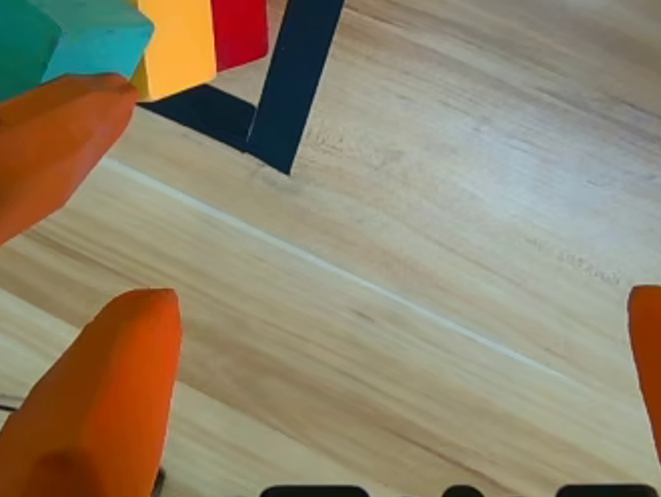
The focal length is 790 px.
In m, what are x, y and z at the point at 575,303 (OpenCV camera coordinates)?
(0.090, 0.020, 0.283)

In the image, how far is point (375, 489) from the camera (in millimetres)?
349

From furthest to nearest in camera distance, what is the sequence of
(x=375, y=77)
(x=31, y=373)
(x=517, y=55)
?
1. (x=31, y=373)
2. (x=375, y=77)
3. (x=517, y=55)

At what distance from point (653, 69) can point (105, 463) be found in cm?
21.0

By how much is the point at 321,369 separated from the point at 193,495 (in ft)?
0.372

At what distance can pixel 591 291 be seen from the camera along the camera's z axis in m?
0.279

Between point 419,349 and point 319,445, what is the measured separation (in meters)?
0.074

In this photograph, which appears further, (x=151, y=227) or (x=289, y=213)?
(x=151, y=227)

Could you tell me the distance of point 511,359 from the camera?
301 mm

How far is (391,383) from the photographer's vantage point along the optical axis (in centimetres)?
32.6

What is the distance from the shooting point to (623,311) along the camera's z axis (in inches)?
10.94

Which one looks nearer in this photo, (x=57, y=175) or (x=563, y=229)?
(x=57, y=175)

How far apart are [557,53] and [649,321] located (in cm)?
14.4

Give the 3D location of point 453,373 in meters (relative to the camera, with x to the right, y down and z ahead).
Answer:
(0.050, 0.051, 0.313)

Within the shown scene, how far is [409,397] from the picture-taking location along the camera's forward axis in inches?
12.79

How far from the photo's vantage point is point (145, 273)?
35.0 cm

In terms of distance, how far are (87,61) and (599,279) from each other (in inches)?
7.28

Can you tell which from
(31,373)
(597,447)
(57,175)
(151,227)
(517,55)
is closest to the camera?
(57,175)

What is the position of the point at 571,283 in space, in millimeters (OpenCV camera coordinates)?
(88, 13, 281)

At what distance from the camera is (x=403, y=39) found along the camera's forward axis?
271 mm

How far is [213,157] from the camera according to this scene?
316 millimetres

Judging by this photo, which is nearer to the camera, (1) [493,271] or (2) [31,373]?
(1) [493,271]
